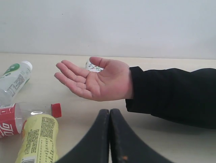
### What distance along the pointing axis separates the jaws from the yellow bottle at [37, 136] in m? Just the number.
0.120

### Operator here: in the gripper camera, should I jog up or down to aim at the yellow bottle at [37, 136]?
down

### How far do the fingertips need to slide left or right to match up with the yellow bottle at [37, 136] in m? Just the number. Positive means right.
-0.113

